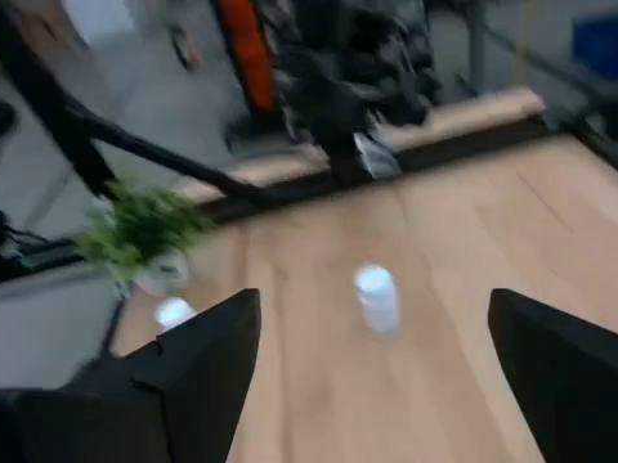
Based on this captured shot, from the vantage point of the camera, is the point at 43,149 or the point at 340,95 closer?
the point at 340,95

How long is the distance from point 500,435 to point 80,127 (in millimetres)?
608

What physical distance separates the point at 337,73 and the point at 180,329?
1.162ft

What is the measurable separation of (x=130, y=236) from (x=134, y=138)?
15.6 centimetres

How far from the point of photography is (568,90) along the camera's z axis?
2.28 metres

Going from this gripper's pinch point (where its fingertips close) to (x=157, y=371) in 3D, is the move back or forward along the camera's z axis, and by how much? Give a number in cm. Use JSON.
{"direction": "back", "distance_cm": 4.5}

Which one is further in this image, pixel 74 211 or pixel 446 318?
pixel 74 211

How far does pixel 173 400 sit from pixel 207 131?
2.94 meters

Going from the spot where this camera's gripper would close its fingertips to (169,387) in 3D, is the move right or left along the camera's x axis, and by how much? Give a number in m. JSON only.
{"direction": "left", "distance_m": 0.037}

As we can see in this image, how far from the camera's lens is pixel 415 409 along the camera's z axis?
385 millimetres

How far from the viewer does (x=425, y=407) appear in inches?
15.12

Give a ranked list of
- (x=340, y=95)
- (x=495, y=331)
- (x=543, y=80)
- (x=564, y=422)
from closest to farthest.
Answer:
(x=564, y=422)
(x=495, y=331)
(x=340, y=95)
(x=543, y=80)

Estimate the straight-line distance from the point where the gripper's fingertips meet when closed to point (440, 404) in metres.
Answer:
0.33

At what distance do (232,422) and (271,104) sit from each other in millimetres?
2656

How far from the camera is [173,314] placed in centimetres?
46.3

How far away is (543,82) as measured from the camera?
241.2cm

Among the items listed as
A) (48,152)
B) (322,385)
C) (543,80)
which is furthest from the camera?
(48,152)

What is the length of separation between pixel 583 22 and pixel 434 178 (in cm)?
255.3

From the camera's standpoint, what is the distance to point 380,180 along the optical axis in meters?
0.66

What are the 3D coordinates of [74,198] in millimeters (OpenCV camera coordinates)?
(-1516, -213, 2763)

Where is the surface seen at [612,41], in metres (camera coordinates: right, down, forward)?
(1.655, -1.038, 2.155)

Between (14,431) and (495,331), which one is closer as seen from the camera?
(14,431)

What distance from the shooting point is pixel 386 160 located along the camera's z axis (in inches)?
26.47

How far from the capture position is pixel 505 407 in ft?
1.20

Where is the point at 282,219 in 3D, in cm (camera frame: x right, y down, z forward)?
(-4.1, -1.9, 66.4)

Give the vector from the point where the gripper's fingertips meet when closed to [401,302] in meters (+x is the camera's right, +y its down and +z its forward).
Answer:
(0.091, 0.065, 0.372)

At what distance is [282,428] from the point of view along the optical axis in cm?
40.6
